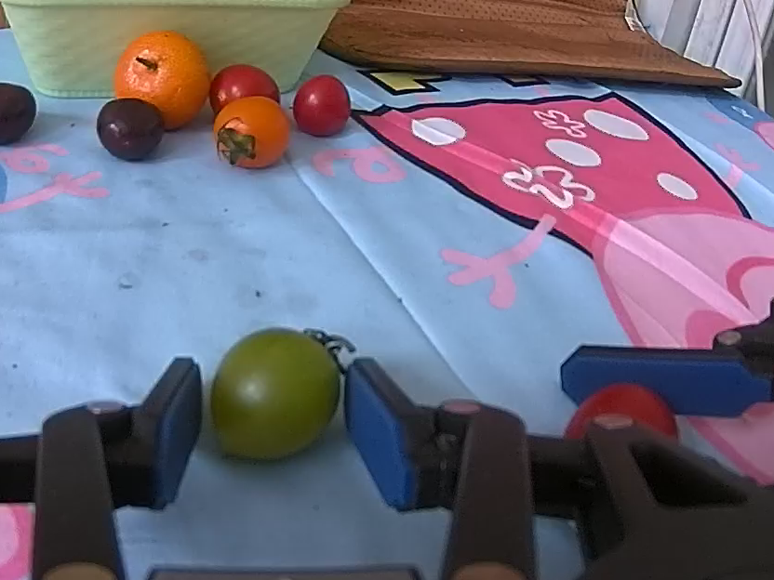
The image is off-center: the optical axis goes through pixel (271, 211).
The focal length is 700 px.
- Identify the tangerine and give its position relative to the camera as x, y, z in centimeters, using the axes x forward, y left, z up.
= (26.9, 4.8, 5.6)
